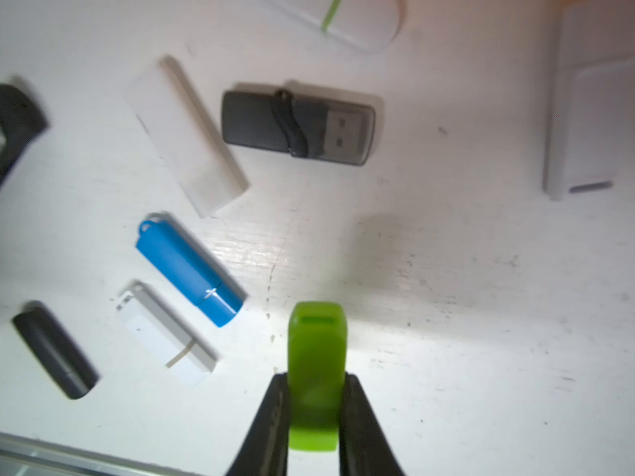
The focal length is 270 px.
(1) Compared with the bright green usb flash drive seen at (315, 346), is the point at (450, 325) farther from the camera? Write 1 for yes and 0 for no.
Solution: 1
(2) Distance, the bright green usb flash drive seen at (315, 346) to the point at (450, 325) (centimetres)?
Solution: 7.3 centimetres
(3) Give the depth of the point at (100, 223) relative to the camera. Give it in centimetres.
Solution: 11.5 centimetres
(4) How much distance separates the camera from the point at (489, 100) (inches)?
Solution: 3.7 inches
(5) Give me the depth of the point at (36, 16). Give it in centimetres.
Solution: 9.1 centimetres
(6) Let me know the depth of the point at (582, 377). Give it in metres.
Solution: 0.126 metres
